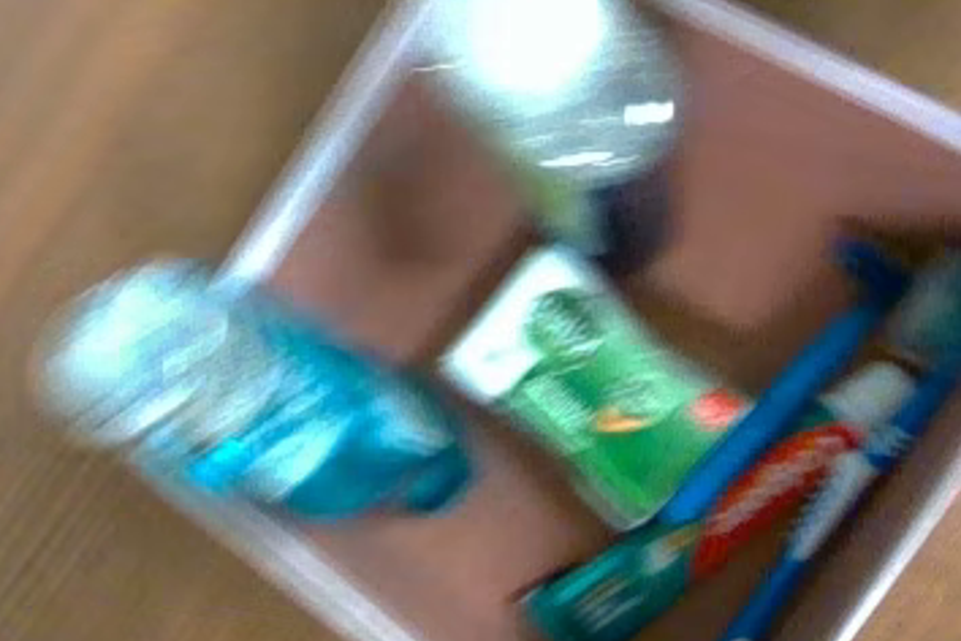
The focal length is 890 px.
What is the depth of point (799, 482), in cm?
28.0
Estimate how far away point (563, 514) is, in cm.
31.8
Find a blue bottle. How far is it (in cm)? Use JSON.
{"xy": [199, 381], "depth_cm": 17.0}
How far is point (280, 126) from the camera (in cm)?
36.6
